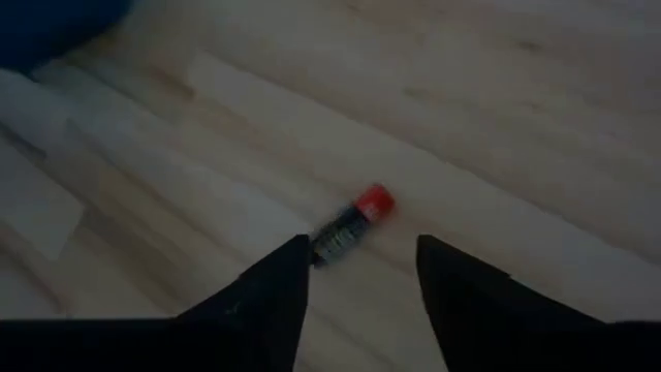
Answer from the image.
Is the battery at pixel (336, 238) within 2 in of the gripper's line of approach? Yep.
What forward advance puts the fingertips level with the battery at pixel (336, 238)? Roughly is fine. 4 cm.
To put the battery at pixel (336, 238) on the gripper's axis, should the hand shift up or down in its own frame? Down.
